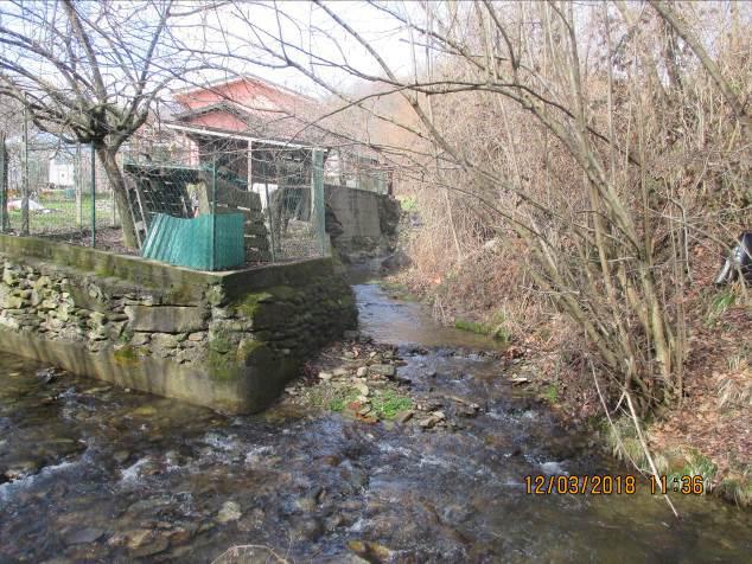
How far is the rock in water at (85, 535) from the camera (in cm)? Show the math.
Endpoints: (67, 538), (104, 532)
Real size ≈ 26.2 cm
Apparent size = √((104 − 67)² + (538 − 532)²) = 37 px
Focal length ≈ 550 px
Distance from the camera = focal length × real size / apparent size = 550 × 26.2 / 37 = 389.5 cm
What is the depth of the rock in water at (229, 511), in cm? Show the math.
Endpoints: (217, 514), (242, 514)
Real size ≈ 18.7 cm
Apparent size = 242 − 217 = 25 px
Distance from the camera = focal length × real size / apparent size = 550 × 18.7 / 25 = 411.4 cm
